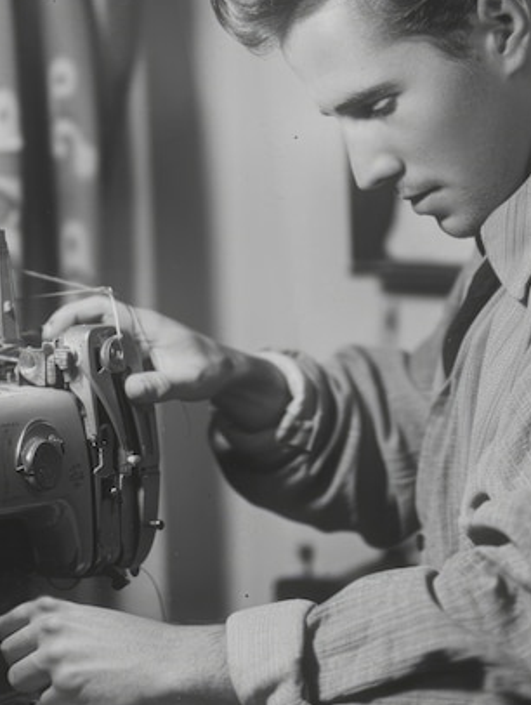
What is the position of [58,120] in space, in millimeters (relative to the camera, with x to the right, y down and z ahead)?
(-242, -270, 1503)

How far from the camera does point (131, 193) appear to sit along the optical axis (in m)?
1.42

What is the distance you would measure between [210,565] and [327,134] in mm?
431

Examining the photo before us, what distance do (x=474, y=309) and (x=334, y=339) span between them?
0.21 meters

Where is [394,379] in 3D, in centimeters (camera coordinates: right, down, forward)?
(14, 3, 140)

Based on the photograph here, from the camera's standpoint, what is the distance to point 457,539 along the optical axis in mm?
1148

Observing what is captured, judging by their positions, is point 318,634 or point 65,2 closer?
point 318,634

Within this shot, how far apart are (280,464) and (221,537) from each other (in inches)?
4.2

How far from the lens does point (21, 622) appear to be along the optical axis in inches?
44.6

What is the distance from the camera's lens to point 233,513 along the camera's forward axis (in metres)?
1.30

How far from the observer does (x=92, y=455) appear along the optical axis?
1181mm

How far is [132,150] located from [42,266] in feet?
0.54

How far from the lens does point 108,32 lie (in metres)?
1.40

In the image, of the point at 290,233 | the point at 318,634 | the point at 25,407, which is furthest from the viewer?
the point at 290,233

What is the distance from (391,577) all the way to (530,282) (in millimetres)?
279

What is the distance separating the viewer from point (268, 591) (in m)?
1.29

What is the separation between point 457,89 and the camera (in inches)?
40.2

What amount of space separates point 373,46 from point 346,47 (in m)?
0.03

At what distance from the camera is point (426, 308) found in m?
1.43

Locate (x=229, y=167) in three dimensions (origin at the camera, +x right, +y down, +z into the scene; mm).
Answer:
(-36, -186, 1295)

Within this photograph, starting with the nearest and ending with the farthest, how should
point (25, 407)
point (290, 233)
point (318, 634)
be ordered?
point (318, 634)
point (25, 407)
point (290, 233)

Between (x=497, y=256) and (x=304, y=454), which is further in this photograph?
(x=304, y=454)

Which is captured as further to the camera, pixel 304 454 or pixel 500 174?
pixel 304 454
